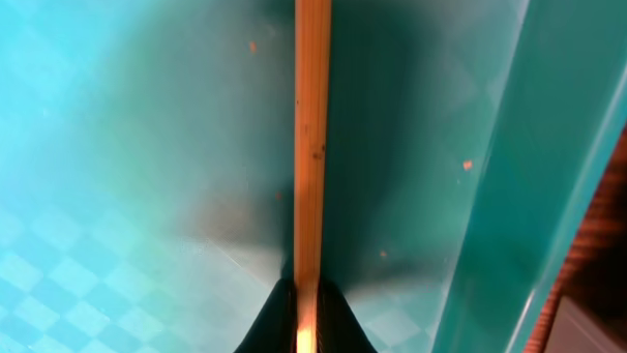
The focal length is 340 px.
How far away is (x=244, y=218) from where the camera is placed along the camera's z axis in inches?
3.41

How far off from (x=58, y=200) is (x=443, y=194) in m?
0.100

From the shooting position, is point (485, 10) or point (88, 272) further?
point (88, 272)

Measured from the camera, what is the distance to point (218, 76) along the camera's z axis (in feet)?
0.238

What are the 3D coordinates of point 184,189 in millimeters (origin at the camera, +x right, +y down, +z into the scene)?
(-33, 3, 84)

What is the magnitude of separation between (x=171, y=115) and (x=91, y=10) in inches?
1.02

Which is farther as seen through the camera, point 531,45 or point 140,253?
point 140,253

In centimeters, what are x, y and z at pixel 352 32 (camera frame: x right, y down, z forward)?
(0.8, -2.9, 6.8)

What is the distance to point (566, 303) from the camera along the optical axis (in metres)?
0.092

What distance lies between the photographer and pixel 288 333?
0.211ft

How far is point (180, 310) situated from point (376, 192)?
0.069 meters

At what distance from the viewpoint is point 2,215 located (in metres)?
0.091

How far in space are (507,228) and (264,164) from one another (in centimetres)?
5.6

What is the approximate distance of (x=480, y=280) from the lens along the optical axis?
0.083 m

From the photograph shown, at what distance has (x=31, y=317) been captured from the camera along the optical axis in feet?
0.349

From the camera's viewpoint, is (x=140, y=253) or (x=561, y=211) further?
(x=140, y=253)

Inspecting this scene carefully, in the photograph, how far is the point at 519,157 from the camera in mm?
70

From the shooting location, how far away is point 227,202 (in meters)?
0.085

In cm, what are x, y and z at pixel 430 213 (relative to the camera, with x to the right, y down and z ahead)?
(2.9, 0.9, 8.3)

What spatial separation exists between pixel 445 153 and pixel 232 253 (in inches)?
2.36
